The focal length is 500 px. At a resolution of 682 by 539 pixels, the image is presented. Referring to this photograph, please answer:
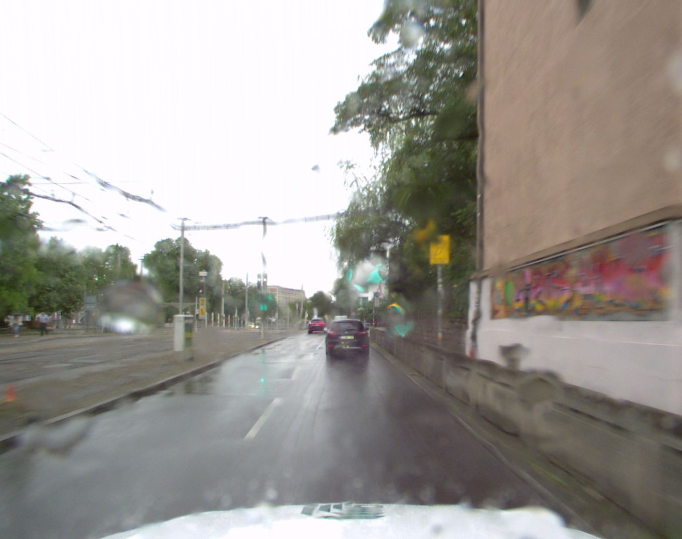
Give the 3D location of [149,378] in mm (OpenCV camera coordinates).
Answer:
(-4689, 2651, 12015)

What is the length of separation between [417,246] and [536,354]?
12.5 metres

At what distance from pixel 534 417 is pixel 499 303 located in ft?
25.8

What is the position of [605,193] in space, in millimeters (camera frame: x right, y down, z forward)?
(4157, -1156, 8048)

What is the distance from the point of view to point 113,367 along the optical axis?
1451cm

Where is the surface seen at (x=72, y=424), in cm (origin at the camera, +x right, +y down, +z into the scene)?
(-403, 230, 731)

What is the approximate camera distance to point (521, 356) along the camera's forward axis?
1093 centimetres

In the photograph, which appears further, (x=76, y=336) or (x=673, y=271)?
(x=76, y=336)

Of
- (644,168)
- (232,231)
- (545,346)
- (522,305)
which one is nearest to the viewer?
(644,168)

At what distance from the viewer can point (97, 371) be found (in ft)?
43.3

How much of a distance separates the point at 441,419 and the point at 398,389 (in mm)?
3254

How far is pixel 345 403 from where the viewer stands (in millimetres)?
8693

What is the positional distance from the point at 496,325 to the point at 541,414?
8.26 m

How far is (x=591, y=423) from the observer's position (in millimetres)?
3960

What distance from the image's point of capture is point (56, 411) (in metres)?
7.87

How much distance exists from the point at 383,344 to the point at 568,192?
48.4 ft

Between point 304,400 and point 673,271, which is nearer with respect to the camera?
point 673,271

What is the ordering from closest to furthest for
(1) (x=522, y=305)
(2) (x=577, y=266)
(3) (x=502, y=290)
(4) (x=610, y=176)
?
(4) (x=610, y=176) → (2) (x=577, y=266) → (1) (x=522, y=305) → (3) (x=502, y=290)

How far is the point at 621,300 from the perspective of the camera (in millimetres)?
7271

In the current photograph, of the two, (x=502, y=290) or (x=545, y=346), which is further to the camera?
(x=502, y=290)

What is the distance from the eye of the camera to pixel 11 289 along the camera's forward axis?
4155cm

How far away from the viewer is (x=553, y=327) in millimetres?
9510

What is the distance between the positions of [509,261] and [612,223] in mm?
4602
